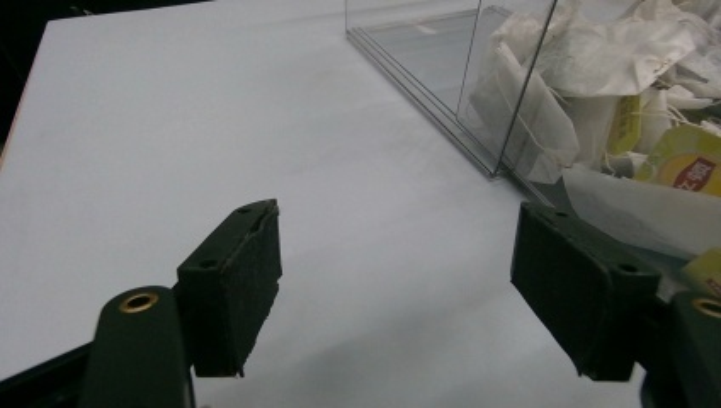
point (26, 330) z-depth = 124 mm
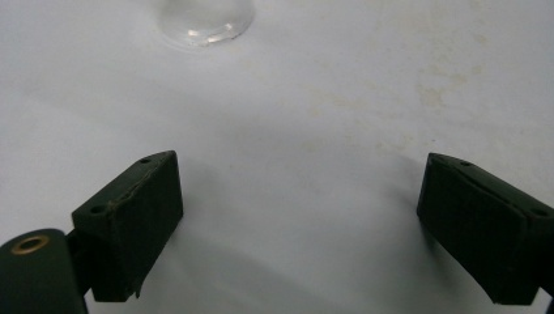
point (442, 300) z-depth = 87 mm
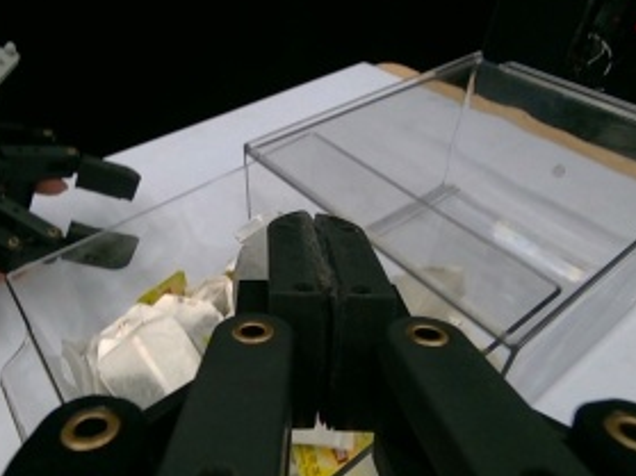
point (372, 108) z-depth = 289 mm
